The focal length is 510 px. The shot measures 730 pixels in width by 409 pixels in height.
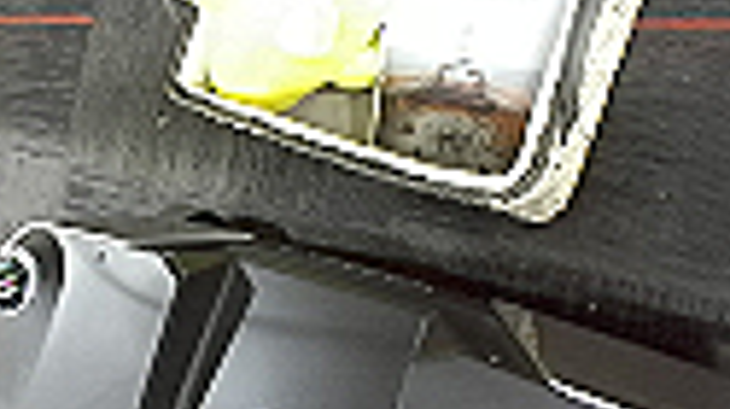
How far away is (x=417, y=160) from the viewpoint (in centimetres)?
51.7

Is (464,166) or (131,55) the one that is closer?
(464,166)

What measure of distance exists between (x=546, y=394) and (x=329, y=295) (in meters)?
0.165

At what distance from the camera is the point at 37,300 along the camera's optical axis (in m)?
0.439

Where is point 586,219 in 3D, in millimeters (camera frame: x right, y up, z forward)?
(217, -14, 501)

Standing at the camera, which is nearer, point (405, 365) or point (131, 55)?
point (405, 365)

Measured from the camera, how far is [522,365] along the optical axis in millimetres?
286

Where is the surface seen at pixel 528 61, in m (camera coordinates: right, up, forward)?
(0.138, 0.121, 0.430)

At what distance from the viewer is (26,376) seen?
430 millimetres

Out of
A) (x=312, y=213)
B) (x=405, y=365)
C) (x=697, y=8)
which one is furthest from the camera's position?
(x=312, y=213)

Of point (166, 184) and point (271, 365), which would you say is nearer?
point (271, 365)

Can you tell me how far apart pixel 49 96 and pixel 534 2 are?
856 millimetres

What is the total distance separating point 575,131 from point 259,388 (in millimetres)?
313

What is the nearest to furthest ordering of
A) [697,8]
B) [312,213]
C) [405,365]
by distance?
[405,365], [697,8], [312,213]

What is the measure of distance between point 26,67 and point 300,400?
917 millimetres

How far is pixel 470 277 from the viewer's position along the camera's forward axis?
54.7cm

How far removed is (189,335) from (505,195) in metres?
0.262

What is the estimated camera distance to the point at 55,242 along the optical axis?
448 mm

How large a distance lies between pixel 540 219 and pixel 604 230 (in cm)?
6.2

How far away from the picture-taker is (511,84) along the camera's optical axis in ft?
1.459

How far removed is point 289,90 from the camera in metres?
0.504

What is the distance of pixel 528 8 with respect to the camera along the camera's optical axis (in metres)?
0.419

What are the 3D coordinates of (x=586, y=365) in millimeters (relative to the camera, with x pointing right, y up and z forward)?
(129, -93, 298)
